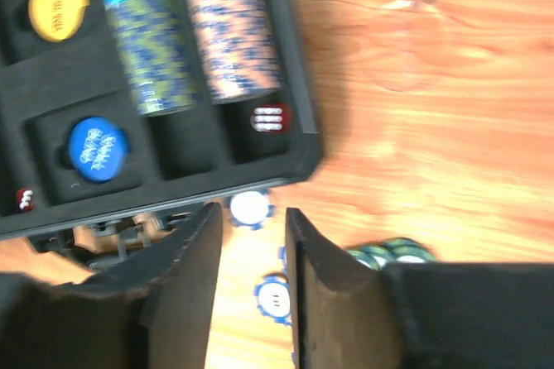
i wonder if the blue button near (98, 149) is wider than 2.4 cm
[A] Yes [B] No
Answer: [A]
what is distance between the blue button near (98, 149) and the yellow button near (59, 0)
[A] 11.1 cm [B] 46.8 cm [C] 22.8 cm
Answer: [A]
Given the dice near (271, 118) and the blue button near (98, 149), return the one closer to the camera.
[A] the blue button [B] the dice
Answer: [B]
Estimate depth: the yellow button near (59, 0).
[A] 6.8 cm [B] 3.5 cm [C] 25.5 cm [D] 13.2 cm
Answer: [C]
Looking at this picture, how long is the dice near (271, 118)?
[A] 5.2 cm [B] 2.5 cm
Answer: [B]
